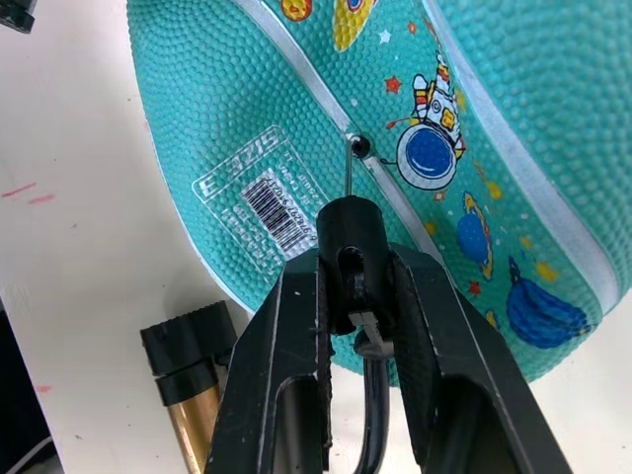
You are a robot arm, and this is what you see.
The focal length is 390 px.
What's the range from the camera to point (109, 88), in mm? No need to be exact. Leave out the unit. Answer: 230
closer to camera: point (59, 339) or point (181, 39)? Answer: point (181, 39)
Say how much deeper point (174, 373) sits than point (306, 317). [mm] No need to be exact. Leave out the unit. Answer: 138
For the log: distance between point (306, 317) and point (109, 88), in mm? No need to be exact. Leave out the unit. Answer: 227
